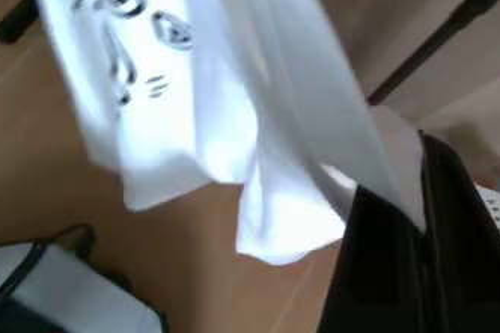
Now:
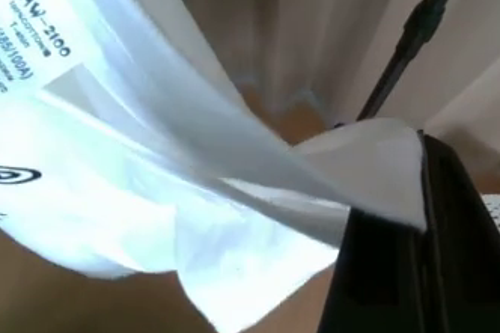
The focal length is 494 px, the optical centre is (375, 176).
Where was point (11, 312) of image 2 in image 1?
[1, 178]
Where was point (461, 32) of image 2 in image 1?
out of view
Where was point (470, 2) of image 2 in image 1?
out of view
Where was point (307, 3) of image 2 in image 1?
out of view
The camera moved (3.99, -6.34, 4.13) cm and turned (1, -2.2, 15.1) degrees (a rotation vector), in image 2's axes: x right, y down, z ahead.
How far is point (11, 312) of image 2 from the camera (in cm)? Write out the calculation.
Same point in image 1: (1, 178)
Lens distortion: too large to triangulate
Depth ≈ 105.9 cm
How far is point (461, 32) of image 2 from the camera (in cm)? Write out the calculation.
Same point in image 1: out of view, so can't triangulate
Depth ≈ 91.2 cm
